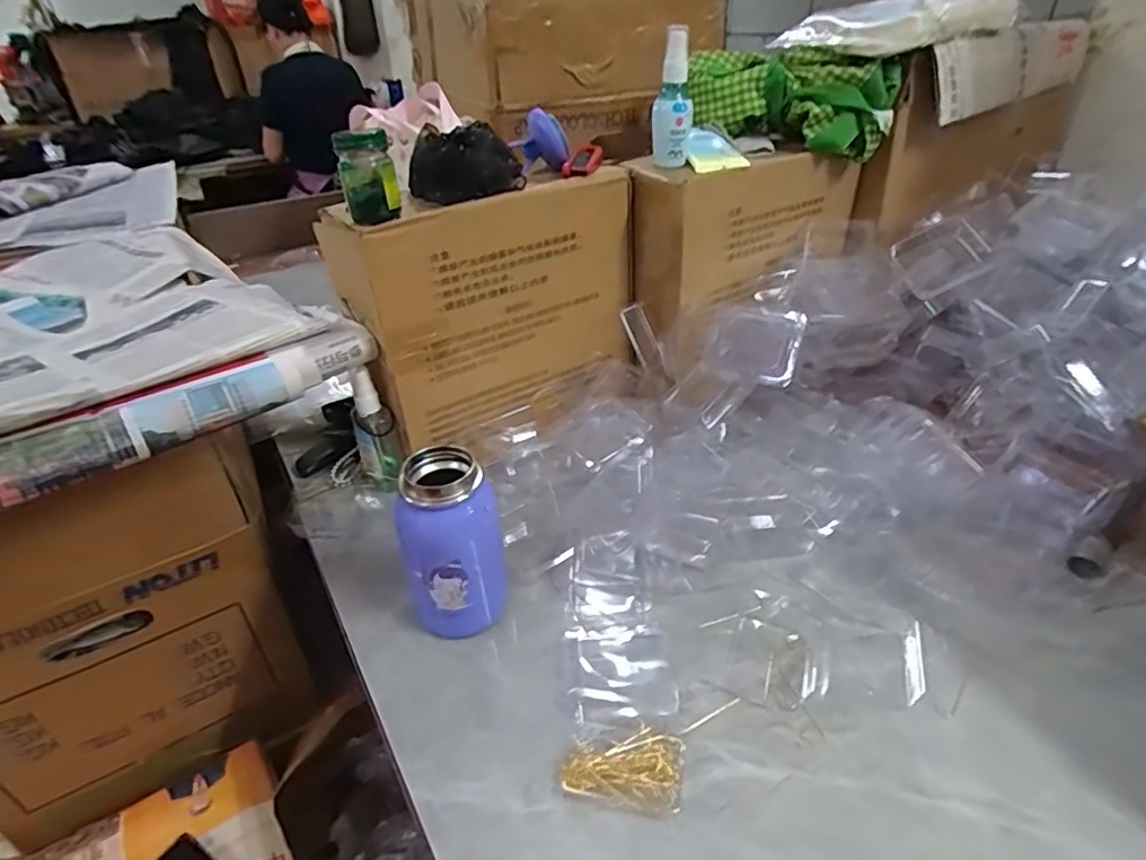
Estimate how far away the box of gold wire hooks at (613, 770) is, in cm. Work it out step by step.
Edges: (559, 770), (682, 770)
Real size ≈ 7.7 cm
Size in the image = 682 − 559 = 123 px
Focal length ≈ 630 px
Depth = focal length × real size ÷ size in the image = 630 × 7.7 ÷ 123 = 39.4 cm
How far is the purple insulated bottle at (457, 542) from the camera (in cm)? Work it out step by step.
Edges: (433, 447), (469, 637)
Real size ≈ 14.5 cm
Size in the image = √((469 − 433)² + (637 − 447)²) = 193 px
Depth = focal length × real size ÷ size in the image = 630 × 14.5 ÷ 193 = 47.3 cm
